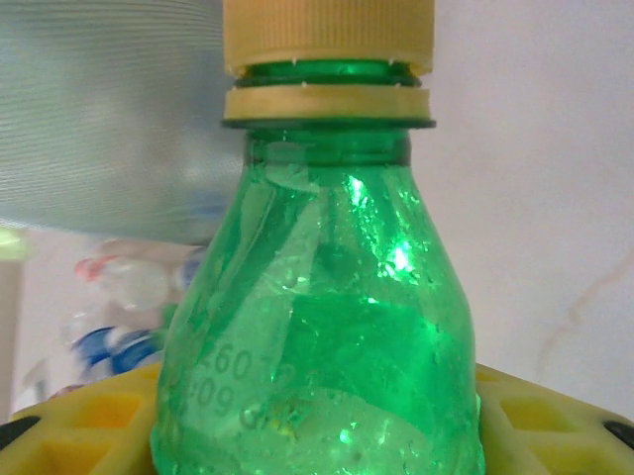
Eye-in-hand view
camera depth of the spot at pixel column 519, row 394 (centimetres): 7.3
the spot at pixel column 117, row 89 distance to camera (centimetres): 21.3
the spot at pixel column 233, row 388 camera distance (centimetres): 4.8
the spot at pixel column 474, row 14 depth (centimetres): 29.8
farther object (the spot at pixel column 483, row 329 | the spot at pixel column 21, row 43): spot at pixel column 483, row 329
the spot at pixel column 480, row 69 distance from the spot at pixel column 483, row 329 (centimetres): 18.9
